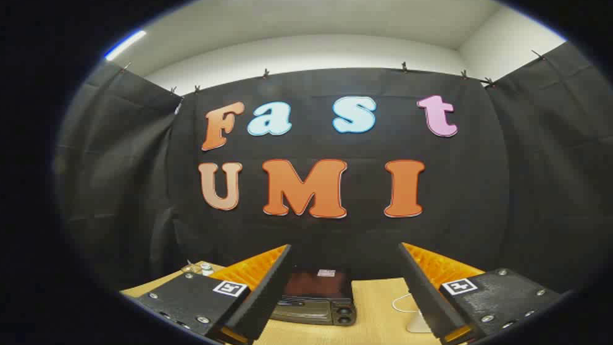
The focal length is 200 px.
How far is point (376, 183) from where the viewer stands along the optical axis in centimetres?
76.6

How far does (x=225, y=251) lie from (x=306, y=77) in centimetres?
108.0

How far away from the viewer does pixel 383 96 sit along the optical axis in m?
0.809

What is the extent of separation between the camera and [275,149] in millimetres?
894

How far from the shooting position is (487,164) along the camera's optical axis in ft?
2.126

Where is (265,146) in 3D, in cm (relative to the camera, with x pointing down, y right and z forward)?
(-13.3, -19.2, 90.9)

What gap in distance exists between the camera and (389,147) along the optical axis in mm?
772

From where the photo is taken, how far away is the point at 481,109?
2.239 ft

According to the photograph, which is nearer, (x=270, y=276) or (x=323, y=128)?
(x=270, y=276)

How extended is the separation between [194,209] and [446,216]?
4.082 feet

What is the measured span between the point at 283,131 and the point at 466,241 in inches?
39.72

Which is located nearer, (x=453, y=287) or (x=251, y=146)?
(x=453, y=287)

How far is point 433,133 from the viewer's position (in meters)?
0.733

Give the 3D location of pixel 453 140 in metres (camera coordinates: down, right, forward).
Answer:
(-0.173, 0.634, 0.708)

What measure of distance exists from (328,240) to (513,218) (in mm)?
907

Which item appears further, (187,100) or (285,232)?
(187,100)

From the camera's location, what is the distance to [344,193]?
0.792 m

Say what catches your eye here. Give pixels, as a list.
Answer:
- wooden table [373, 337]
- white plate [419, 322]
- thin white cord [402, 302]
- dark toaster oven [317, 300]
